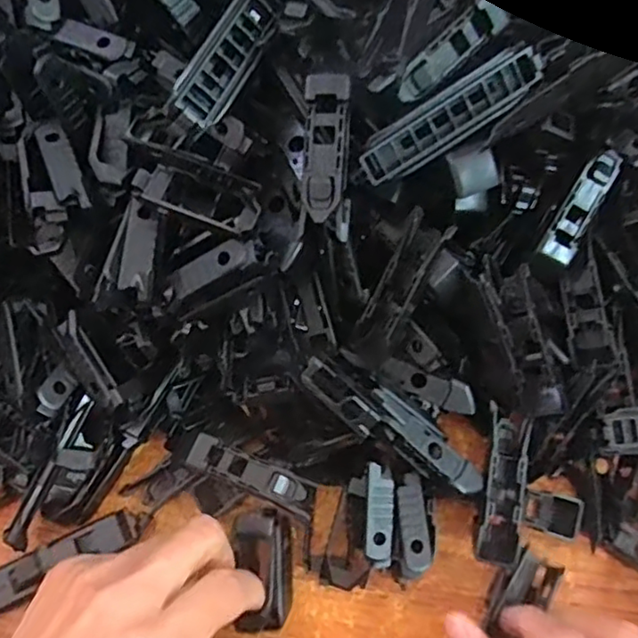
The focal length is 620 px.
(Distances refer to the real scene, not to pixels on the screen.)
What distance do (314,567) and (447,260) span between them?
0.150 m

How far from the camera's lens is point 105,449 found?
289 millimetres

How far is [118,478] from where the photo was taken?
301mm

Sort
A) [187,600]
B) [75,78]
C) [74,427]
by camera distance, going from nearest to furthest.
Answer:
[187,600], [75,78], [74,427]

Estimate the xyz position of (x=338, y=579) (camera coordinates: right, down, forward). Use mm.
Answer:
(8, 114, 272)

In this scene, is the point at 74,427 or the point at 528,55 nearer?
the point at 528,55

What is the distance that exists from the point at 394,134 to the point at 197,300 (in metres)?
0.101

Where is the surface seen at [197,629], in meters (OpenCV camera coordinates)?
(-0.043, 0.109, 0.218)

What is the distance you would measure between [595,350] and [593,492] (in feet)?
0.208

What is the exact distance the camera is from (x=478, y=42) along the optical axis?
24.2 centimetres

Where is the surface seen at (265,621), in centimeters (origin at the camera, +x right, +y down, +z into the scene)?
(-2.3, 12.8, 26.2)

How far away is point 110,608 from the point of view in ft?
0.697

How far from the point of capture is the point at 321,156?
230 mm

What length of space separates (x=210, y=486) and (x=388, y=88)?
0.192 meters

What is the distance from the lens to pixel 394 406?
10.49 inches

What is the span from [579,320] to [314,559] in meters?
0.163

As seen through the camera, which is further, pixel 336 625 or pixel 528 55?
pixel 336 625

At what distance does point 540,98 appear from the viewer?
0.235 meters

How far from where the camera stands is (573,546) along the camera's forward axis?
0.282 metres

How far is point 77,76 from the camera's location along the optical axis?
0.254 metres

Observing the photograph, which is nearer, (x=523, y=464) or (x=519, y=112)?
(x=519, y=112)

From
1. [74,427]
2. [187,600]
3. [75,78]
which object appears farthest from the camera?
[74,427]

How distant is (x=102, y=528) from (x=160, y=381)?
0.250 ft
